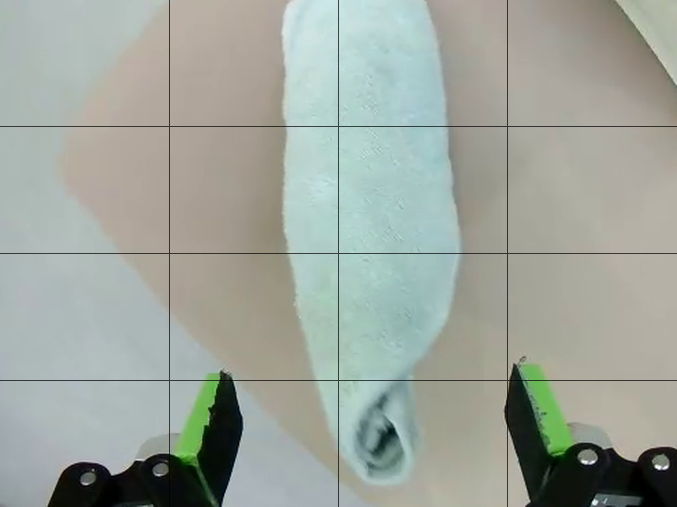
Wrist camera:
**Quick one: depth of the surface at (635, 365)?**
32.2 centimetres

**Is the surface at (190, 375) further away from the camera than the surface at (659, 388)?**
yes

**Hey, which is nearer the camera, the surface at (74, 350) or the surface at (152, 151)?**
the surface at (152, 151)

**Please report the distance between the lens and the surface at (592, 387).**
33.3 centimetres

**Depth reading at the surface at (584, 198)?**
29.5 centimetres

